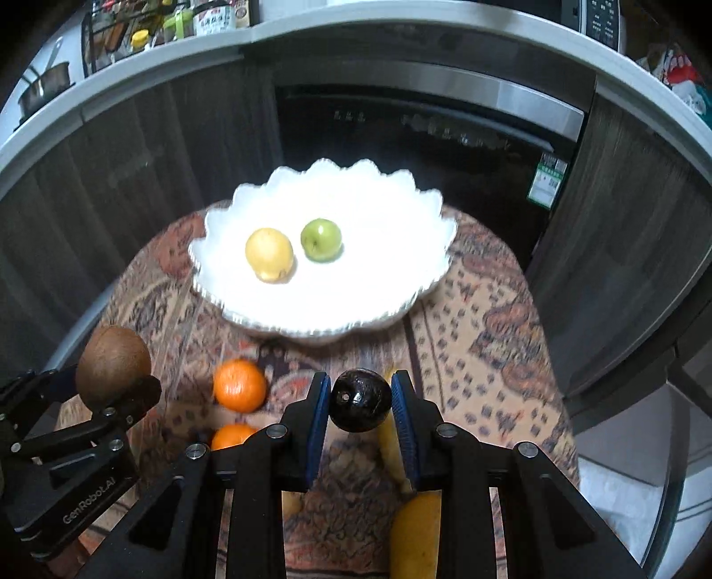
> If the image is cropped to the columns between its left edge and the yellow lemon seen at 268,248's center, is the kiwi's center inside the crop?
Yes
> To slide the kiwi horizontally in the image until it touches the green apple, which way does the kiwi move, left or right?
Right
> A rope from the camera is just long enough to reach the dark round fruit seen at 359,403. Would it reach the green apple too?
No
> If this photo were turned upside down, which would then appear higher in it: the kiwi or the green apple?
The kiwi
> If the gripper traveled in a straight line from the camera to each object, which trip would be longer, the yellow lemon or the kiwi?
The yellow lemon
